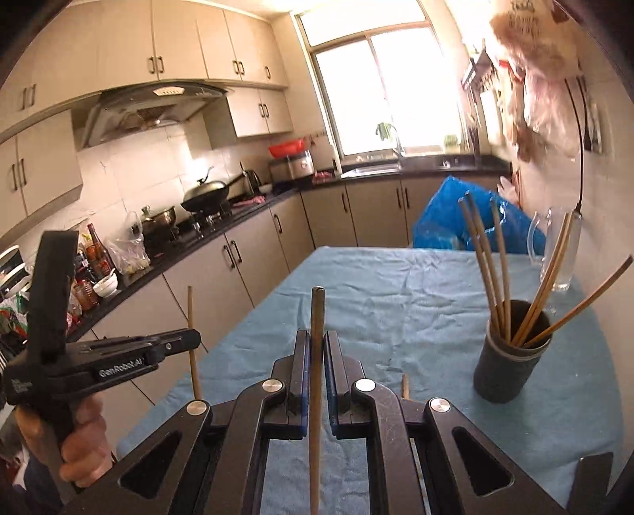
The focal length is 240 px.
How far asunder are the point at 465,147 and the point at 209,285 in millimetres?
2015

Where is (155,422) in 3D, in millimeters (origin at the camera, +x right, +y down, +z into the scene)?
(-248, 233, 270)

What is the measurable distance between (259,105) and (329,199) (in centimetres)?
100.1

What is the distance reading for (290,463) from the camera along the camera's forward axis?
20.9 cm

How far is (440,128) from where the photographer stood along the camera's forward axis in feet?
4.89

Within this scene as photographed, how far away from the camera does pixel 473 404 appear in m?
0.21

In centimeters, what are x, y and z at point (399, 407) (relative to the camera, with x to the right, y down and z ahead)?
(2.6, 4.0, 6.1)

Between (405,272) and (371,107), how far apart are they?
6.117 feet

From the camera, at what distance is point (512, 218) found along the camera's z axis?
489 mm

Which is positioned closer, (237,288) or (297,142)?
(237,288)

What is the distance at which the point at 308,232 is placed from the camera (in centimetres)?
183.0

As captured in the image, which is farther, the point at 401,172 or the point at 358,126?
the point at 358,126

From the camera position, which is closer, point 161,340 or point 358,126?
point 161,340

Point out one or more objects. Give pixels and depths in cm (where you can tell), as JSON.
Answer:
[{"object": "holder cup", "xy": [509, 365], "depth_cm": 16.9}, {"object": "glass mug", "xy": [572, 254]}, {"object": "blue plastic bag", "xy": [444, 218], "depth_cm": 70.1}]

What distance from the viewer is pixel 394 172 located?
4.383 feet

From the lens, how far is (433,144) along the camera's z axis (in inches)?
62.84

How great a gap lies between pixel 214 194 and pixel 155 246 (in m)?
0.46

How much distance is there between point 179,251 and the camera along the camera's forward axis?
3.128 ft
